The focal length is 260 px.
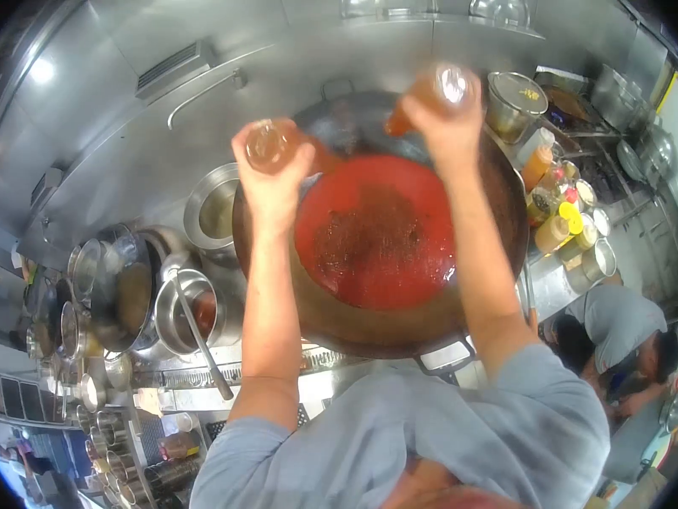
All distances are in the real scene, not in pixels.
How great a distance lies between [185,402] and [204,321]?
30.1 cm

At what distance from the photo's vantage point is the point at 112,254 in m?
0.75

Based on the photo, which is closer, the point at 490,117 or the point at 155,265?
the point at 155,265

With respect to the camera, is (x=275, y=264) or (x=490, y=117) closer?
(x=275, y=264)

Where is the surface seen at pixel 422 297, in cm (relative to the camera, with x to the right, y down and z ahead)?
(18.7, 9.4, 55.2)

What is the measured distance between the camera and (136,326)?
683 millimetres

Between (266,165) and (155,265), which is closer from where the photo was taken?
(266,165)

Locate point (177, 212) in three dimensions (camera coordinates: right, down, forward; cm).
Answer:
(-79.9, -21.0, 109.4)

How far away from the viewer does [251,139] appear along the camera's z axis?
0.850ft

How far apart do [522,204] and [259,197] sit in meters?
0.55

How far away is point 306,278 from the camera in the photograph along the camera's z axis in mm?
602

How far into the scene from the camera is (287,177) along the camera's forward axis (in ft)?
0.91

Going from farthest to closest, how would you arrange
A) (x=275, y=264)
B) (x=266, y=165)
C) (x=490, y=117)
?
(x=490, y=117) → (x=275, y=264) → (x=266, y=165)

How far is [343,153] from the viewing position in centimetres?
69.4

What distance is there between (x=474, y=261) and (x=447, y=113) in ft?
0.60

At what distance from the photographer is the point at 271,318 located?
32.1cm

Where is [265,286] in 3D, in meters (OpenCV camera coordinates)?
(-0.095, 0.041, 0.323)

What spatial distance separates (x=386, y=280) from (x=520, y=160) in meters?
0.71

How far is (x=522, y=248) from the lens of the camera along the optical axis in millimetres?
444

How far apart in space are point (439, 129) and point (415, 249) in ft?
1.28

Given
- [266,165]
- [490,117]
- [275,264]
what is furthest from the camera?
[490,117]

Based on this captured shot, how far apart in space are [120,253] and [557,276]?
1577mm

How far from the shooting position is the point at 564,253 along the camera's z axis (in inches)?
24.92
